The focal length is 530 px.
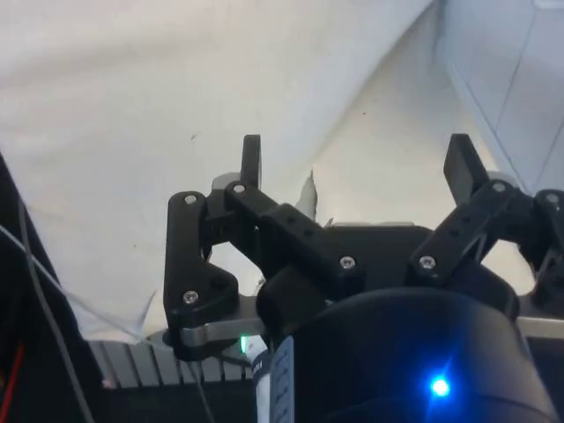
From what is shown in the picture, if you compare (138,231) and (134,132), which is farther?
(138,231)

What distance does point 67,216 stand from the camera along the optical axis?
701mm

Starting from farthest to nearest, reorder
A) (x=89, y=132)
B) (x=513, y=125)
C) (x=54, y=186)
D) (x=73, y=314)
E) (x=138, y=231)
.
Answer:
(x=73, y=314) → (x=138, y=231) → (x=54, y=186) → (x=89, y=132) → (x=513, y=125)

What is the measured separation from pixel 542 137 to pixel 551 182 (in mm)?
32

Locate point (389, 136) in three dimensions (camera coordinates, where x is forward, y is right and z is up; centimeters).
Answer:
(64.8, 12.7, 10.3)

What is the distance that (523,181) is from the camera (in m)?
0.401

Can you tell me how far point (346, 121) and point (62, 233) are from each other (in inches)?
15.92

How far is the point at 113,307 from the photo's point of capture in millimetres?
847

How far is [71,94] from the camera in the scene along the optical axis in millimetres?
573

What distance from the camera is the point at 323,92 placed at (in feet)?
1.923

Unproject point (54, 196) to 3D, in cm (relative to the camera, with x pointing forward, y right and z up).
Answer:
(67.5, -28.6, 3.1)

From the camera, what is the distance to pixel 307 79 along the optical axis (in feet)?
1.904

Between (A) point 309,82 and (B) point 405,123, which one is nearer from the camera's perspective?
(A) point 309,82

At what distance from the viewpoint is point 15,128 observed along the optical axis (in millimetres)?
599

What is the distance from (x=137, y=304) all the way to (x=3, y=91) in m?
0.391

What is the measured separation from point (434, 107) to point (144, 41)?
12.79 inches

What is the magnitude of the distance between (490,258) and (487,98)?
0.440 m

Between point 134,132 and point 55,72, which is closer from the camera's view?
point 55,72

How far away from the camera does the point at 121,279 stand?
2.622ft

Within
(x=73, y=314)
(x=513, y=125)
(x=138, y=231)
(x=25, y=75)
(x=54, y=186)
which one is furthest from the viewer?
(x=73, y=314)

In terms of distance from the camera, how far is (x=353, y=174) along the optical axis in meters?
0.687

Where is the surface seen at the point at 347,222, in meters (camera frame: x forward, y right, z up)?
(0.745, 0.089, -0.002)

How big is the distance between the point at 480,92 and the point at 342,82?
158mm
